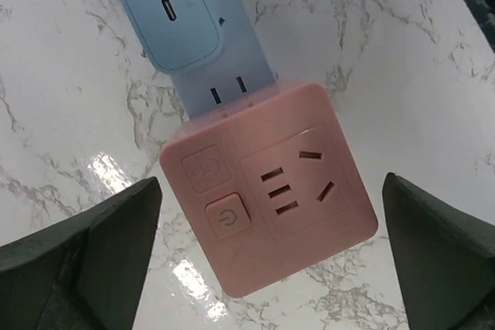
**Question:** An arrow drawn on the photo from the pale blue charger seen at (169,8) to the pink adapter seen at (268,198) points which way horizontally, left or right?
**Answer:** Right.

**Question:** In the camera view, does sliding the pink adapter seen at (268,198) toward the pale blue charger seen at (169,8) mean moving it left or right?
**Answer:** Left.

